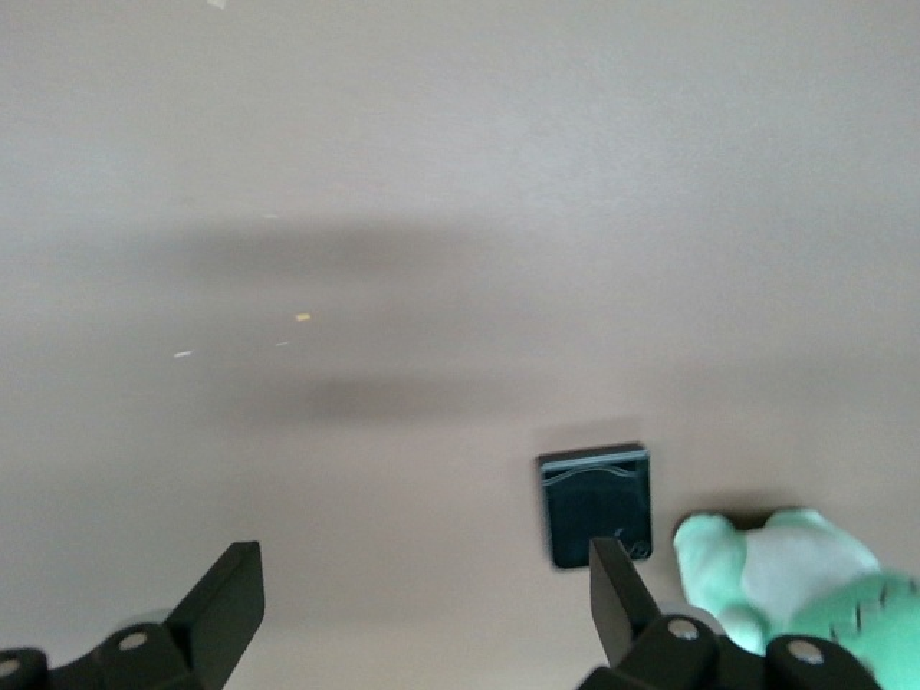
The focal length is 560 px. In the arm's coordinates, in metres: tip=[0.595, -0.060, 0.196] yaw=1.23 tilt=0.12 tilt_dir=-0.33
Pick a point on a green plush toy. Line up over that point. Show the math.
Green plush toy: pixel (794, 575)
Spot straight below the gripper: (442, 366)
Gap right in the image ≈ 0.192 m
Gap up in the image ≈ -0.099 m
Image right, in the arm's axes = (cos(yaw), sin(yaw)) = (cos(1.23), sin(1.23)) = (0.334, 0.942)
Image up, in the arm's axes = (-sin(yaw), cos(yaw)) = (-0.942, 0.334)
Move = gap right × image right + gap up × image up = 0.192 × (0.334, 0.942) + (-0.099) × (-0.942, 0.334) = (0.157, 0.148) m
Target = tip + move = (0.595, -0.060) + (0.157, 0.148) = (0.752, 0.088) m
Length of the move = √(0.157² + 0.148²) = 0.216 m
Lined up before moving (within 0.02 m)? 0.216 ≥ 0.02, so no
